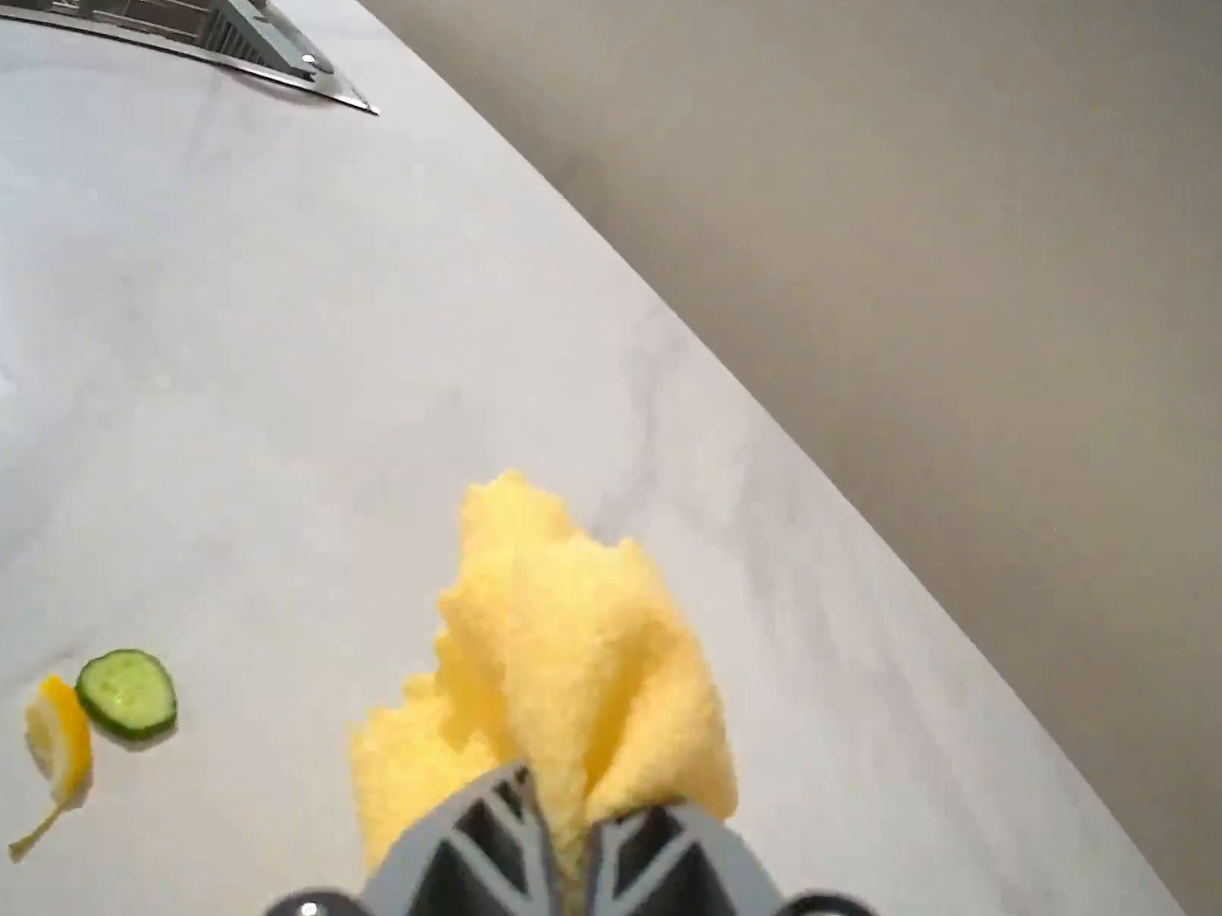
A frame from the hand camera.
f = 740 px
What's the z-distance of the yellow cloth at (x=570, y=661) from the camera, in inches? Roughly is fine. 4 inches from the camera.
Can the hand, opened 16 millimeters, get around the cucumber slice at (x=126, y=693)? No.
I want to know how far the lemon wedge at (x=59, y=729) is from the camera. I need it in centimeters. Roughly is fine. I'd say 19 centimeters.
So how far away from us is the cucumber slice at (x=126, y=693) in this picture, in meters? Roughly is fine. It's roughly 0.21 meters from the lens.
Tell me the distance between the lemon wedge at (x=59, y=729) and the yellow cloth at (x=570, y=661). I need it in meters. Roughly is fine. Roughly 0.17 meters.
